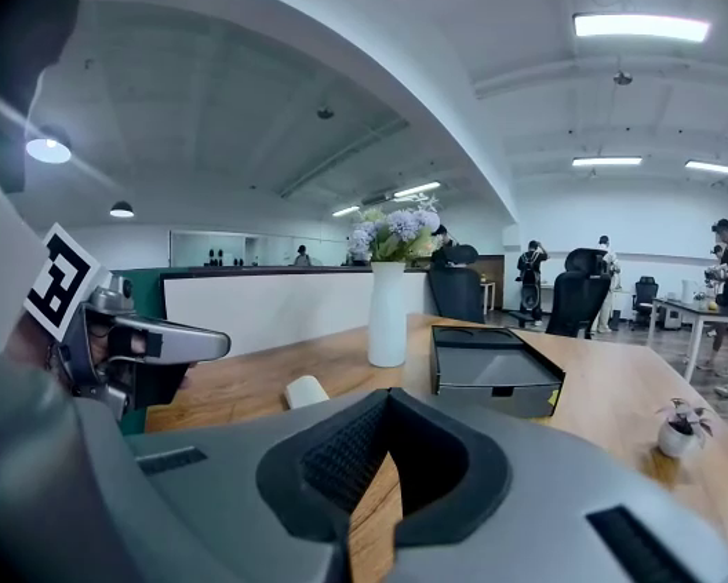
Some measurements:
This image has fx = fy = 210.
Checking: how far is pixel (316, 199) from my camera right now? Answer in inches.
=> 238.5 in.
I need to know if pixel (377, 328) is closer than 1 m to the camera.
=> Yes.
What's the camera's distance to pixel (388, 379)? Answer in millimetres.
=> 407 mm.
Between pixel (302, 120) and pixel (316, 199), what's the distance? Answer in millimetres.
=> 3232 mm.
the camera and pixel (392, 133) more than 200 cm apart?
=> Yes.
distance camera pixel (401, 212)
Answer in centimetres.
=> 36.7 cm.
